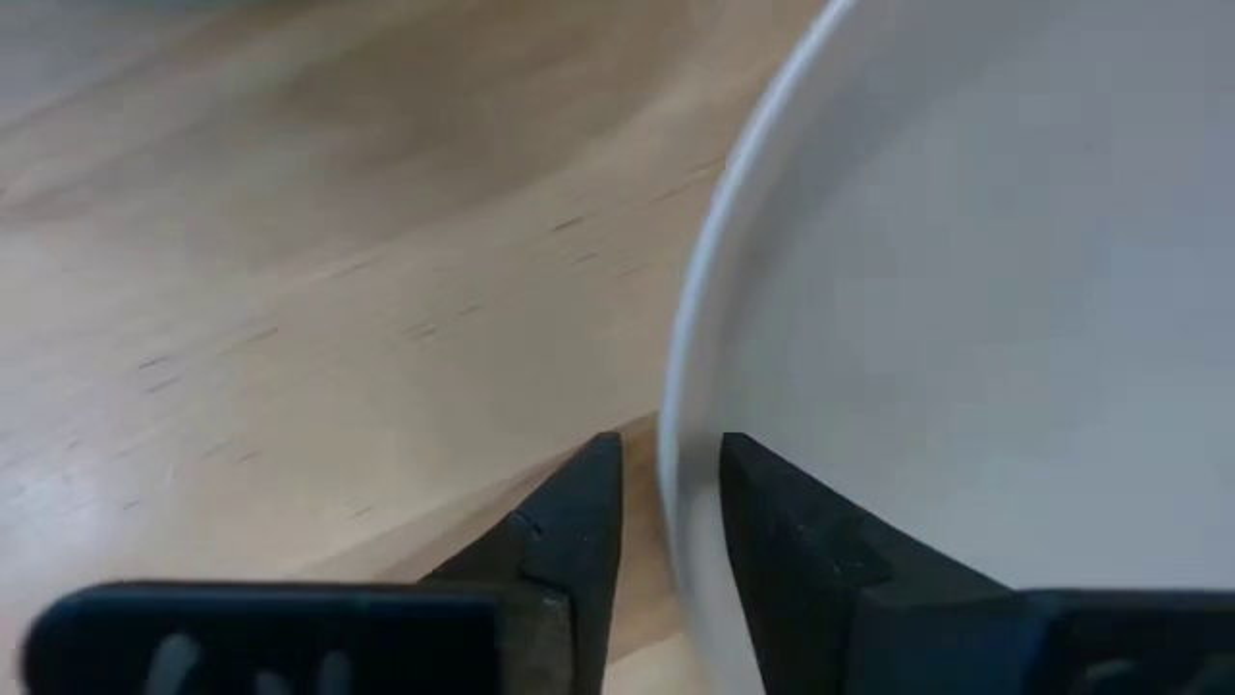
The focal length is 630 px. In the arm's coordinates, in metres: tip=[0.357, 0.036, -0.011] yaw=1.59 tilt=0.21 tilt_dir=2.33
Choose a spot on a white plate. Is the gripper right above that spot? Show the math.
White plate: at (954, 329)
Where the gripper would land: (679, 461)
Gap right in the picture ≈ 0.045 m
Gap up in the picture ≈ 0.024 m
Picture right, in the arm's axes = (cos(yaw), sin(yaw)) = (cos(1.59), sin(1.59)) = (-0.019, 1.000)
Picture up, in the arm's axes = (-sin(yaw), cos(yaw)) = (-1.000, -0.019)
Move = gap right * picture right + gap up * picture up = 0.045 * (-0.019, 1.000) + 0.024 * (-1.000, -0.019) = (-0.025, 0.045) m
New position = tip + move = (0.357, 0.036) + (-0.025, 0.045) = (0.332, 0.081) m
Distance to move = sqrt((-0.025)^2 + 0.045^2) = 0.051 m
Lined up (within 0.02 m)? 0.051 >= 0.02, so no
